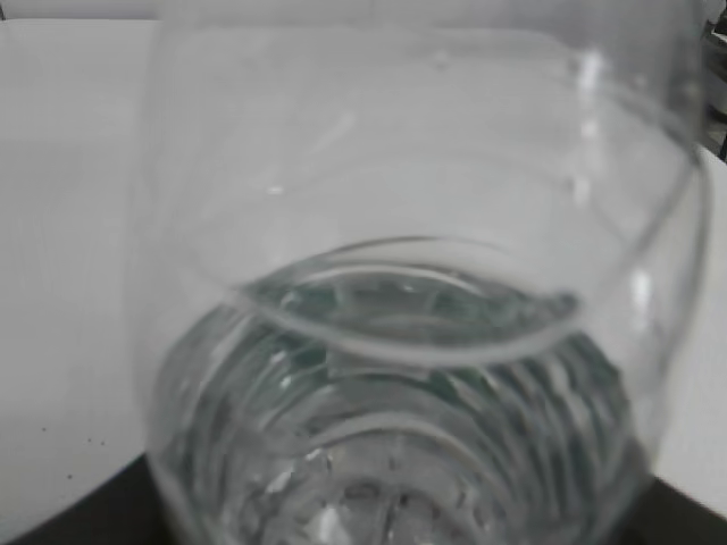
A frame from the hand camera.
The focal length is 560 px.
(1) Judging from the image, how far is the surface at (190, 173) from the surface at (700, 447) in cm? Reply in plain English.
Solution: It's about 27 cm.
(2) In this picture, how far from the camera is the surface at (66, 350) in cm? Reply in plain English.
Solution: 20 cm.
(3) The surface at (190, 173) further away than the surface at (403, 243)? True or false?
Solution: True.
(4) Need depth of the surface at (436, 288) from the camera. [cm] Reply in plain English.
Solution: I'd estimate 24 cm.
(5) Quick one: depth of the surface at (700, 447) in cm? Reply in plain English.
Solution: About 18 cm.
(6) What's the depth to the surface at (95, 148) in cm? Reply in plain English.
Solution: Roughly 34 cm.
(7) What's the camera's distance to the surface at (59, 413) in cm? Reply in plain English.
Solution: Close to 18 cm.
